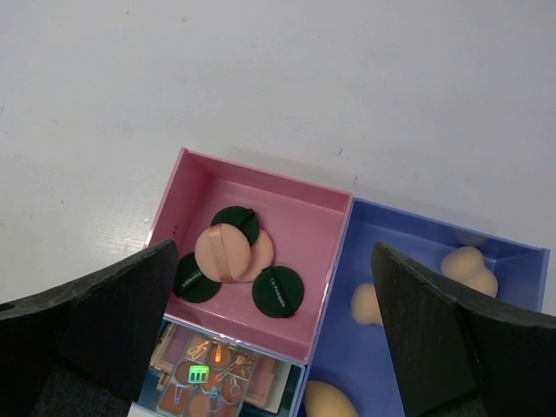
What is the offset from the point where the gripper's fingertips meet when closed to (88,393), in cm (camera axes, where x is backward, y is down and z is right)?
(6.4, 2.8, -4.4)

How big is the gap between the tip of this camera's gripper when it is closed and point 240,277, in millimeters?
205

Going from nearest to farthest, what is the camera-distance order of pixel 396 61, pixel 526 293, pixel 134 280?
pixel 134 280
pixel 526 293
pixel 396 61

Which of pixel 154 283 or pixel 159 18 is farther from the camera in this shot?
pixel 159 18

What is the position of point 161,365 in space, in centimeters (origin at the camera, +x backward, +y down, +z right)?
(-29.8, 14.0, -11.0)

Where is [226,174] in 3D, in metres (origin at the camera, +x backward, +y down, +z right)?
(-0.359, -0.034, -0.062)

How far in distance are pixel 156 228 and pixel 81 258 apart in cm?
14.2

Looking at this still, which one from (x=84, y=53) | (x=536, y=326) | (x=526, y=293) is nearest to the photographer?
(x=536, y=326)

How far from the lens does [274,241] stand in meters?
0.36

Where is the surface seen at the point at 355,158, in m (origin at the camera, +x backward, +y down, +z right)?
(-0.387, -0.054, 0.080)

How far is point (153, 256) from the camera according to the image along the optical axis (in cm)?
12.5

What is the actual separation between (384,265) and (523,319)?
65mm

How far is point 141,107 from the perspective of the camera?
1.385ft

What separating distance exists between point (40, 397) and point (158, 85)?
0.42 metres

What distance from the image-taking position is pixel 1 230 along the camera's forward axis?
39.5 cm

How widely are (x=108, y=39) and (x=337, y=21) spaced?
0.999 ft

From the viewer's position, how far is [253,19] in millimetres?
443

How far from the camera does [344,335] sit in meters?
0.34

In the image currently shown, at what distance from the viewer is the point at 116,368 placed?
98 millimetres

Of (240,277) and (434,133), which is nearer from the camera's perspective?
(240,277)

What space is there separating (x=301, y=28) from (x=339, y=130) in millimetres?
151

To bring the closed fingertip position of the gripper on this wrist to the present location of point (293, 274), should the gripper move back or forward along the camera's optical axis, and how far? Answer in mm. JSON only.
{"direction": "forward", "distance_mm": 198}

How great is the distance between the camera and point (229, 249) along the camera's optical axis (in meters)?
0.34

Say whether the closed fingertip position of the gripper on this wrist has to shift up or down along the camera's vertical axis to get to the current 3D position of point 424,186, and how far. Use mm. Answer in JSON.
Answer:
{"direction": "up", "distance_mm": 41}

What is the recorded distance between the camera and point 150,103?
422 millimetres

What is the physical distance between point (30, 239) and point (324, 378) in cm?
36.2
